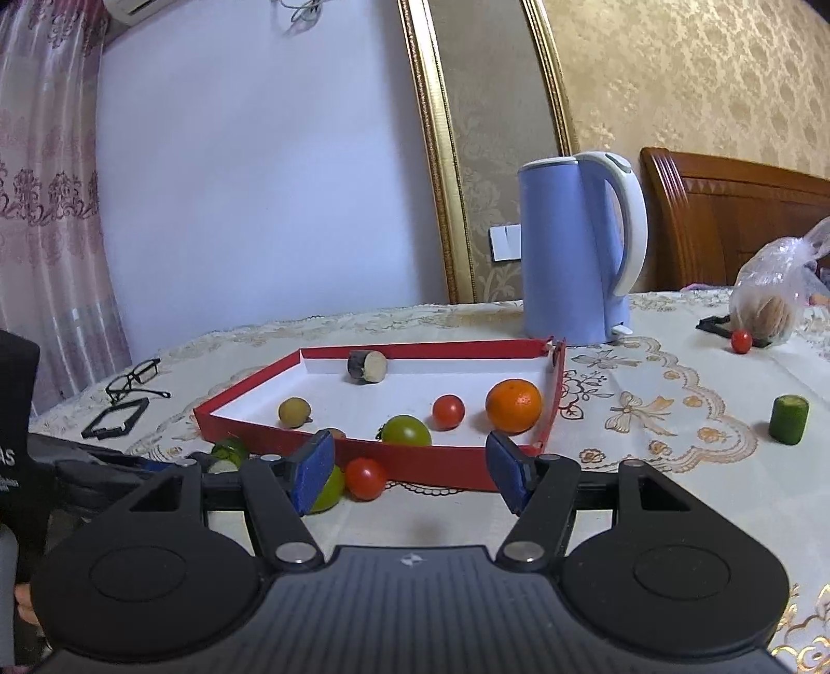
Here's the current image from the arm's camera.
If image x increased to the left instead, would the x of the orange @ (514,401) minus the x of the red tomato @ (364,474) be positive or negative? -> negative
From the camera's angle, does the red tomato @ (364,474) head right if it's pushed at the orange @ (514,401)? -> yes
